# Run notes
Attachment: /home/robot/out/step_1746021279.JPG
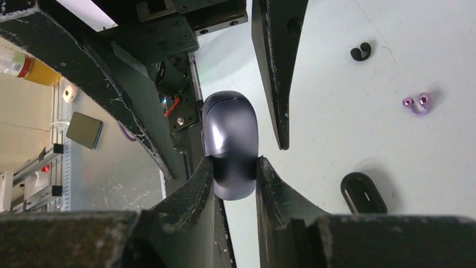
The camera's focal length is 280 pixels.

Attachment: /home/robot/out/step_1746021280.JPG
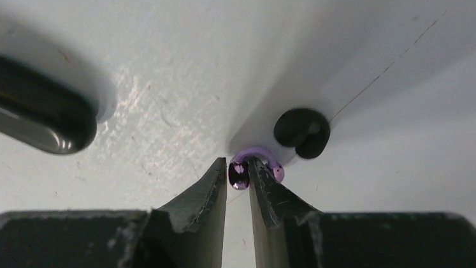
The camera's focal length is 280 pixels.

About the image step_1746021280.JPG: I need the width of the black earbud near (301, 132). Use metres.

It's about 0.024m across.

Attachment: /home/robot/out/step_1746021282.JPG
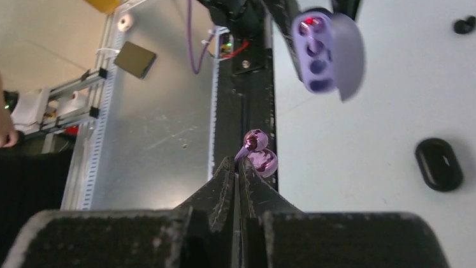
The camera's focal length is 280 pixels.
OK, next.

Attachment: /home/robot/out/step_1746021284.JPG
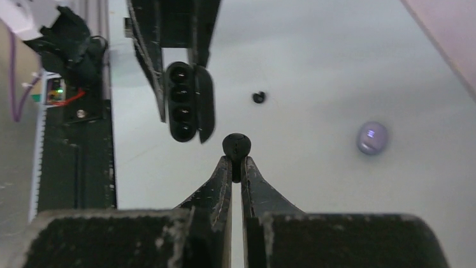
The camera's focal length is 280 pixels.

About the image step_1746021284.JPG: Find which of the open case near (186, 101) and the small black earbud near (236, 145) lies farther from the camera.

My answer is the open case.

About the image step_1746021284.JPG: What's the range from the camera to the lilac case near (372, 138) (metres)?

Its depth is about 0.477m.

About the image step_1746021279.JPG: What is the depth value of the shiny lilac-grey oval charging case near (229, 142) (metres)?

The shiny lilac-grey oval charging case near (229, 142) sits about 0.134m away.

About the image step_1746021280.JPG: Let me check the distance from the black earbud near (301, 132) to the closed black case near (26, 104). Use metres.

0.123m or so.

